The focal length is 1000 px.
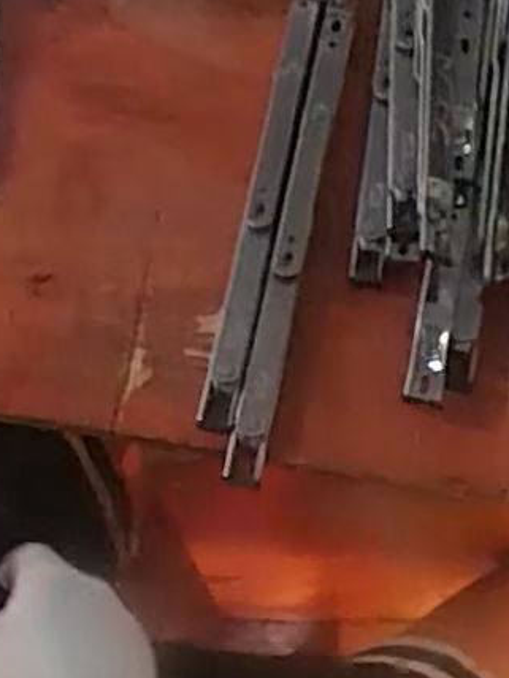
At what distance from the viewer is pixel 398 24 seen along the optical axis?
57.5 centimetres

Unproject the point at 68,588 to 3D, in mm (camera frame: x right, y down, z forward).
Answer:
(-86, 117, 467)

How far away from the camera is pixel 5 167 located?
56.9cm

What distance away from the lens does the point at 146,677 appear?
1.438 ft

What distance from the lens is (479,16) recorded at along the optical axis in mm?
564

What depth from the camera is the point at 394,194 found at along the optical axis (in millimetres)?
538

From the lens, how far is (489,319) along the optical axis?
51.0cm

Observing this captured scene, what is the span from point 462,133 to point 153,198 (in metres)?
0.176

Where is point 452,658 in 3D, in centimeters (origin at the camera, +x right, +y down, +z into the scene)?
(12.4, 19.9, 61.1)

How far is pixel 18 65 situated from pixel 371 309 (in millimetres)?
253

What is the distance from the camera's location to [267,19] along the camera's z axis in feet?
1.954

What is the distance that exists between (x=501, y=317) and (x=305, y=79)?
0.182m

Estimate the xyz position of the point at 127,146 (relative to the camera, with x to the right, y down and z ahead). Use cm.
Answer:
(-7.2, -10.9, 57.6)

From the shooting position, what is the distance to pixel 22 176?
0.565 m

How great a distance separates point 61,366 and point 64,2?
22.9 centimetres

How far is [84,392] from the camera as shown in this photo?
1.681ft
